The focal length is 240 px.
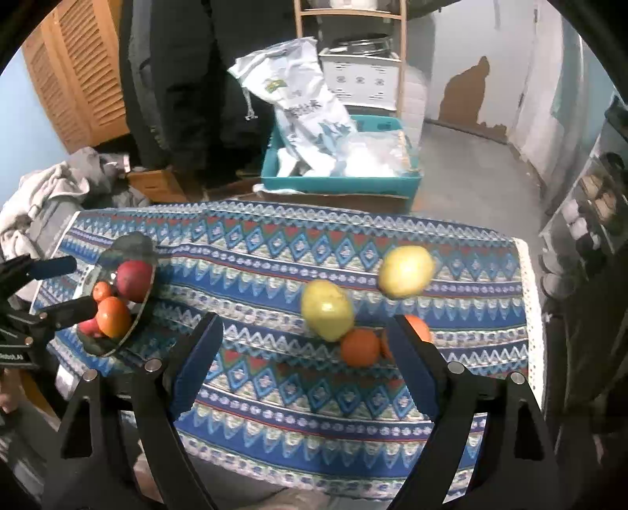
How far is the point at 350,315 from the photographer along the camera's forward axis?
277 millimetres

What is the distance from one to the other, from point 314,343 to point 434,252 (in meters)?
0.230

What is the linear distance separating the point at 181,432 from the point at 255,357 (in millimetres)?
155

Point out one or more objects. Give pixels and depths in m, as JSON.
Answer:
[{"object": "patterned cloth", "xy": [274, 393], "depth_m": 0.269}]

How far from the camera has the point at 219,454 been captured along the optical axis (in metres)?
0.205

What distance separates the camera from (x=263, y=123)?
0.568m

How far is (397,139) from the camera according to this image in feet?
1.374

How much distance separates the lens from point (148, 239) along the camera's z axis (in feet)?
1.163

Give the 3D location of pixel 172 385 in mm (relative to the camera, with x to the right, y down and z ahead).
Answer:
(-43, 43, 62)

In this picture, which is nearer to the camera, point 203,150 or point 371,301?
point 371,301

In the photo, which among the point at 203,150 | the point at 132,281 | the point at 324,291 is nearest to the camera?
the point at 324,291

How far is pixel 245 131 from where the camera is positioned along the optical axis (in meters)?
0.590

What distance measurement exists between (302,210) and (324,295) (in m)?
0.169

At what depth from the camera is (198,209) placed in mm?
436

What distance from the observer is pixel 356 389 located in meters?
0.264

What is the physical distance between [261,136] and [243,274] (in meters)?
0.423

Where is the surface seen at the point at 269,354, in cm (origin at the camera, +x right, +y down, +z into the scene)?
(-4.6, 13.4, 30.0)

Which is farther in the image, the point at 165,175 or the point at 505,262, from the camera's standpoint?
the point at 165,175
